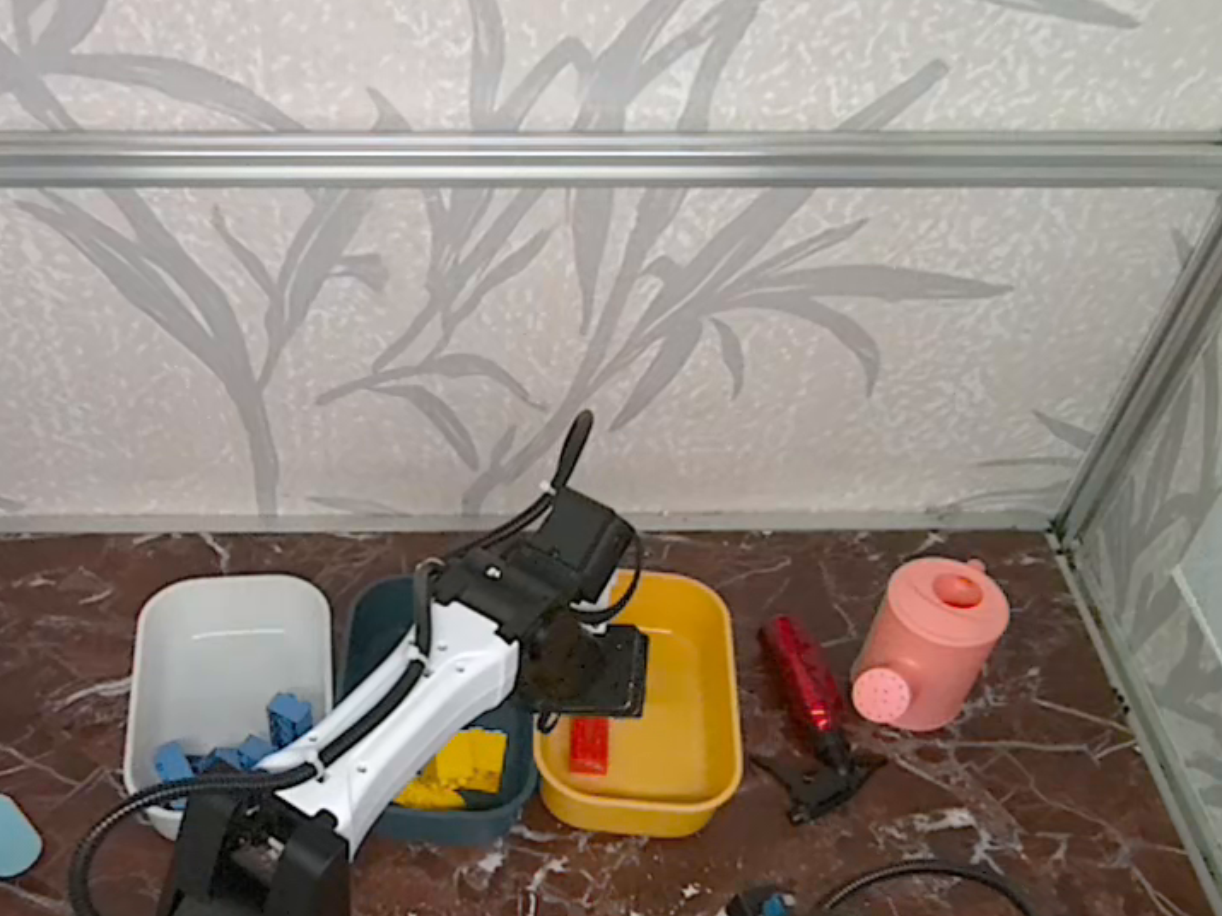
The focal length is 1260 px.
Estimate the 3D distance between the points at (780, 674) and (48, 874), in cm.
62.8
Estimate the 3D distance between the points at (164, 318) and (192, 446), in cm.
14.3
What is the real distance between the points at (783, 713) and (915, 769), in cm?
11.5
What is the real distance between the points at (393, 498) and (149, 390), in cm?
26.0
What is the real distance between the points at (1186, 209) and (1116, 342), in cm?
13.2
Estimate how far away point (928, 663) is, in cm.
102.1
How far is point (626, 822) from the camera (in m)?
1.007
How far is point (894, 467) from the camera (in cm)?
124.1
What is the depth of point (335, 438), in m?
1.199
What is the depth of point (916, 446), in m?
1.221
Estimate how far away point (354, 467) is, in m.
1.221
